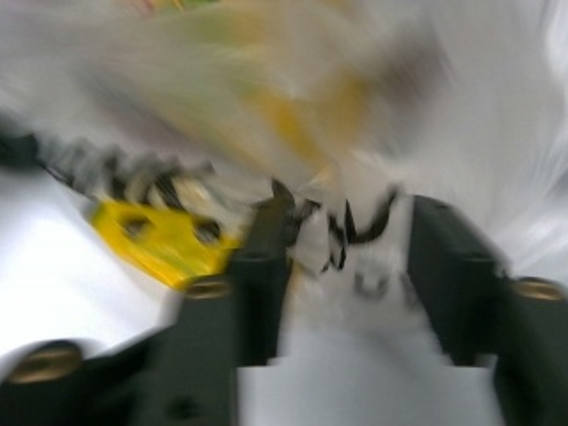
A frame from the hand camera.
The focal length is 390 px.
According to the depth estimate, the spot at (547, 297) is sixty-one millimetres from the camera.
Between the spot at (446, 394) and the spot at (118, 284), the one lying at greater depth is the spot at (118, 284).
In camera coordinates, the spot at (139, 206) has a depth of one hundred fifty-five millimetres.
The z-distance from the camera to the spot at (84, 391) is fifty-five millimetres.
